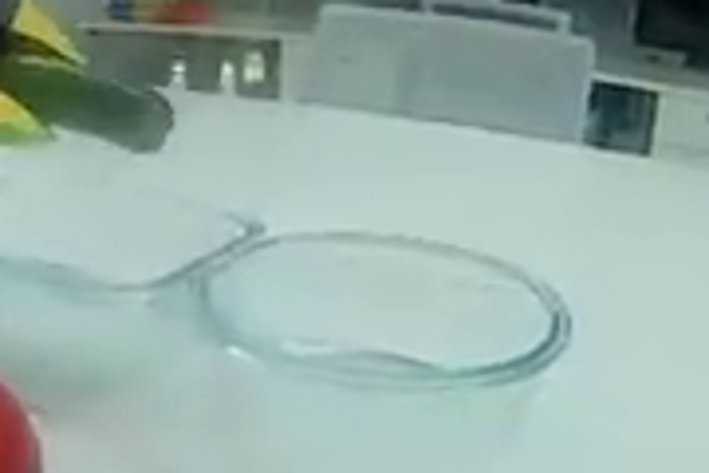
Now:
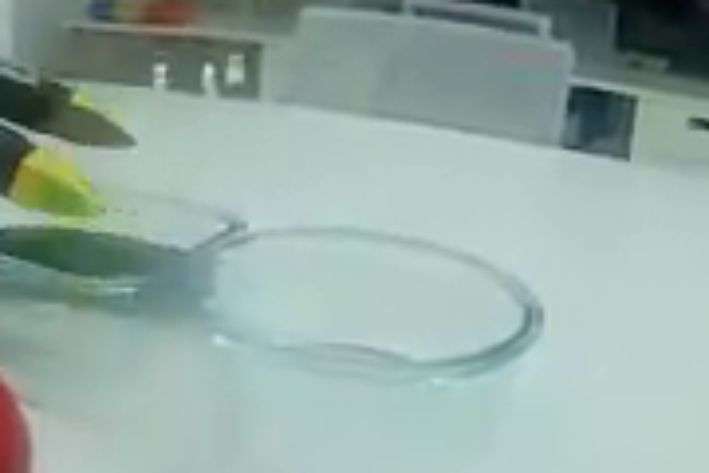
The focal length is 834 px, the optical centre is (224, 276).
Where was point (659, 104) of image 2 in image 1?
[680, 99]
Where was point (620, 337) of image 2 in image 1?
[646, 340]
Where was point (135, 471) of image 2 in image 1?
out of view
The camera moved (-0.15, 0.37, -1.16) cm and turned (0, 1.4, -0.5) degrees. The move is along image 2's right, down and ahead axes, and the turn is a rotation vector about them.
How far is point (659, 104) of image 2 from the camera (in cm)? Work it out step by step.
Match in image 1: (680, 99)
Lens distortion: too large to triangulate
Depth by eye ≈ 214.4 cm
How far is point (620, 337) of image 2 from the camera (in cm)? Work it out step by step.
Match in image 1: (646, 340)
Lens distortion: too large to triangulate
Depth by eye ≈ 49.5 cm
